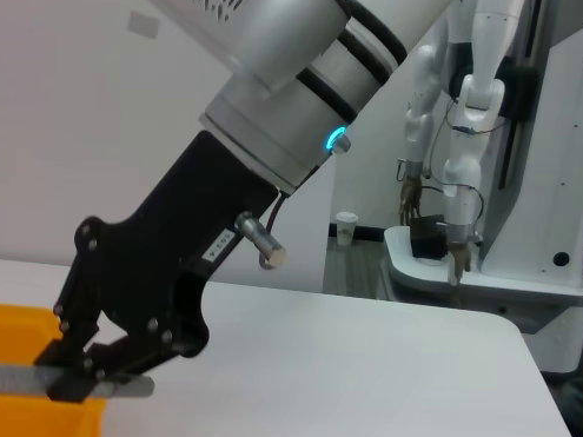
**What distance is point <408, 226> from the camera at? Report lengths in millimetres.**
2341mm

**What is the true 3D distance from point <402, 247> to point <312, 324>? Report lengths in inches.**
59.2in

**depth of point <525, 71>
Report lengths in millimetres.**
1853mm

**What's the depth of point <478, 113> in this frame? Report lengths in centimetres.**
176.5cm

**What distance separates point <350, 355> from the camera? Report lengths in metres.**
0.644m

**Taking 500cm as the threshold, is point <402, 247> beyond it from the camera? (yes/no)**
No

